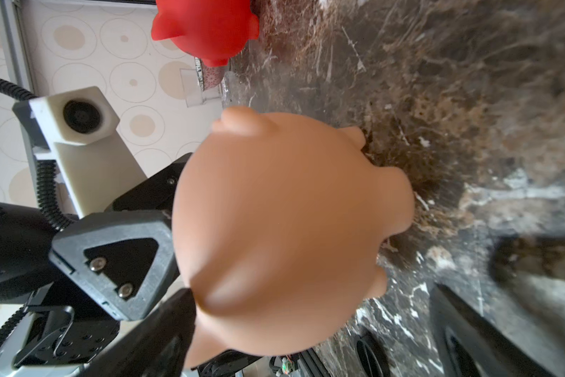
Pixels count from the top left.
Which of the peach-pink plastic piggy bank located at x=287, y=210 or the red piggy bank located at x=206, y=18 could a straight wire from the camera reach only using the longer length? The red piggy bank
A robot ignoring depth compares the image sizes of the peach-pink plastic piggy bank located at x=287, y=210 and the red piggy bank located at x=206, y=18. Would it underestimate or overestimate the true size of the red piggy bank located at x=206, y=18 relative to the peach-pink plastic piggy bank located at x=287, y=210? Underestimate
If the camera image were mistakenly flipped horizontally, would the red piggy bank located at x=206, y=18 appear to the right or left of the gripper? Right
